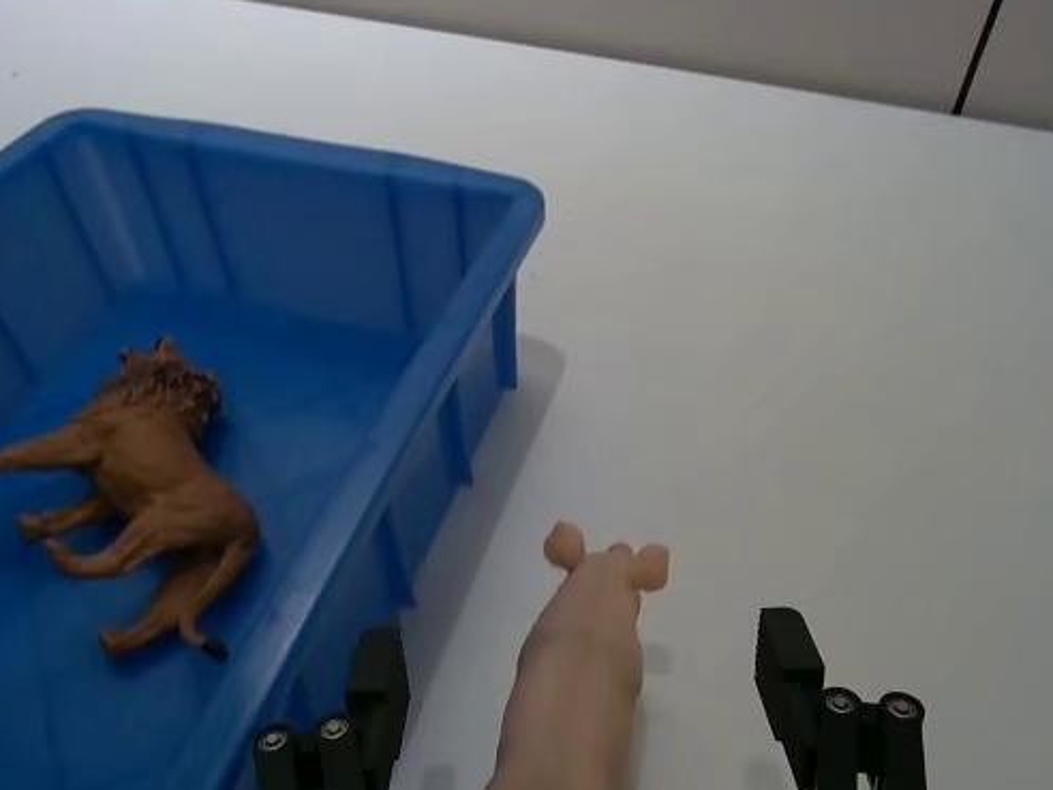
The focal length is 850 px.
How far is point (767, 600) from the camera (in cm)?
24.8
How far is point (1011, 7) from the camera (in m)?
0.418
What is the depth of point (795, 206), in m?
0.387
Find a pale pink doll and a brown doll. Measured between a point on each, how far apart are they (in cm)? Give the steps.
Pale pink doll: pixel (581, 673), depth ≈ 18.2 cm
Brown doll: pixel (142, 491), depth ≈ 24.1 cm
Difference in the image plane ≈ 12.9 cm
Depth difference = 24.1 - 18.2 = 5.9 cm
Total distance = √(difference in the image plane² + depth difference²) = √(12.9² + 5.9²) = 14.2 cm
